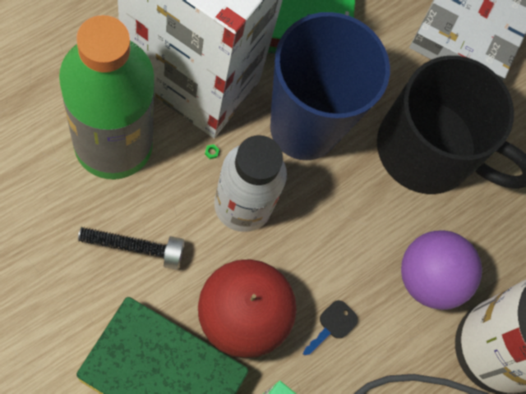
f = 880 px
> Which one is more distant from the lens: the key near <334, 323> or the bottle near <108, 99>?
key
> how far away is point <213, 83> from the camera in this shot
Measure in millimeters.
591
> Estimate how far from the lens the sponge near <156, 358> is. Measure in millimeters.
590
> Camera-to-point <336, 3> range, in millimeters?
692
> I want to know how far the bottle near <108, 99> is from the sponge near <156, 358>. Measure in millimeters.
177
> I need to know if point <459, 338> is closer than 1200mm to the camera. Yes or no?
Yes
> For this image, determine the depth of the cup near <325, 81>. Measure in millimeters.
663
